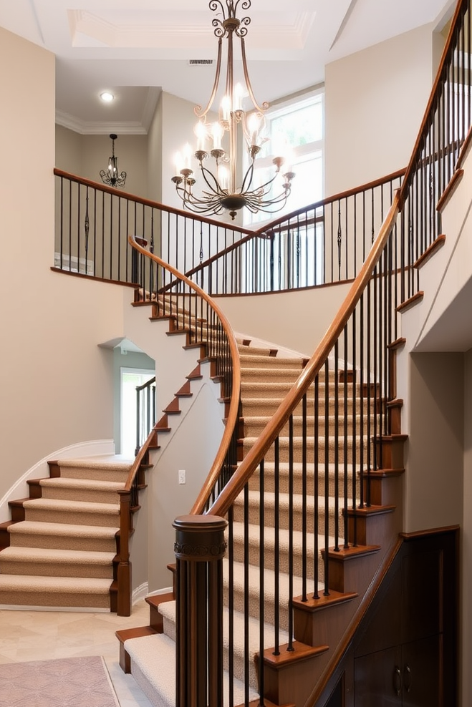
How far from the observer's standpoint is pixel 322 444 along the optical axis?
3.97 meters

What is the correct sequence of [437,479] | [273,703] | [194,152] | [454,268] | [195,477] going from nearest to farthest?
1. [273,703]
2. [454,268]
3. [437,479]
4. [194,152]
5. [195,477]

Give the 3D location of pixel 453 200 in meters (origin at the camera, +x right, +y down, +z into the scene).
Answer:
(1.01, -0.71, 2.92)

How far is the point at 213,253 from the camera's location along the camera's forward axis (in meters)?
8.98

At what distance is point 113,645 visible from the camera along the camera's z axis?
403 centimetres

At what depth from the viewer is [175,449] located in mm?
5378

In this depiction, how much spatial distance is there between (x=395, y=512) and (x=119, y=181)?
7951 mm

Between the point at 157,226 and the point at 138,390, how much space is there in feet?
11.2

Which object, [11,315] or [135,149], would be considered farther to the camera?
[135,149]

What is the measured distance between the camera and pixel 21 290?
567 cm

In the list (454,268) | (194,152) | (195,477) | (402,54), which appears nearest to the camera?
(454,268)

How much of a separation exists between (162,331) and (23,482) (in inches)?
80.6

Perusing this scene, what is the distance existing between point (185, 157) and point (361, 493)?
9.56 feet

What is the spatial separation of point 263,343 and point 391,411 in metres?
3.78

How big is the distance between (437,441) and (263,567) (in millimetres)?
1236

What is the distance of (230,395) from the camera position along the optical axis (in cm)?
515

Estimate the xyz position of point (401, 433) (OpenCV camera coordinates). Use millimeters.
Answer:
(885, 433, 3276)

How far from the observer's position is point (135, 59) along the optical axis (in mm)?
7257

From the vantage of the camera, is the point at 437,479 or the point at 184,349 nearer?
the point at 437,479

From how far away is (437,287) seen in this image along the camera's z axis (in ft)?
9.96

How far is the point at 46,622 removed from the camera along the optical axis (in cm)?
448

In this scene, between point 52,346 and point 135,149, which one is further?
point 135,149

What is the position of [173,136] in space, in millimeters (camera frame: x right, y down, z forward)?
(-918, -3149, 8972)
